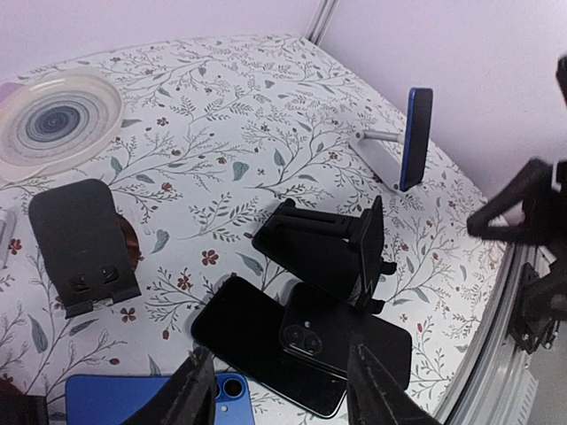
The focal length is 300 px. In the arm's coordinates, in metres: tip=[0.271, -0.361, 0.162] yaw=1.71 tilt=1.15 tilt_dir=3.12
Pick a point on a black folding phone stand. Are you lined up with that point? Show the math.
Black folding phone stand: pixel (80, 236)
Spot straight below the gripper: (216, 388)
Offset right in the image ≈ -0.123 m
Offset up in the image ≈ 0.084 m
Image right, in the arm's axes = (cos(yaw), sin(yaw)) = (cos(1.71), sin(1.71)) = (-0.139, 0.990)
Image up, in the arm's axes = (-sin(yaw), cos(yaw)) = (-0.990, -0.139)
Move = offset right · image right + offset up · image up = -0.123 · (-0.139, 0.990) + 0.084 · (-0.990, -0.139) = (-0.066, -0.133) m
Goal = tip + move = (0.271, -0.361) + (-0.066, -0.133) = (0.205, -0.494) m
Distance to move = √((-0.066)² + (-0.133)²) = 0.148 m
Lined up (within 0.02 m)? 0.148 ≥ 0.02, so no
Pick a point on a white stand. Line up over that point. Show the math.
White stand: pixel (383, 161)
Spot straight below the gripper: (216, 388)
Offset right in the image ≈ 0.221 m
Offset up in the image ≈ 0.326 m
Image right, in the arm's axes = (cos(yaw), sin(yaw)) = (cos(1.71), sin(1.71)) = (-0.139, 0.990)
Image up, in the arm's axes = (-sin(yaw), cos(yaw)) = (-0.990, -0.139)
Move = offset right · image right + offset up · image up = 0.221 · (-0.139, 0.990) + 0.326 · (-0.990, -0.139) = (-0.353, 0.173) m
Goal = tip + move = (0.271, -0.361) + (-0.353, 0.173) = (-0.082, -0.188) m
Distance to move = √((-0.353)² + 0.173²) = 0.393 m
Lined up before moving (within 0.02 m)? 0.393 ≥ 0.02, so no
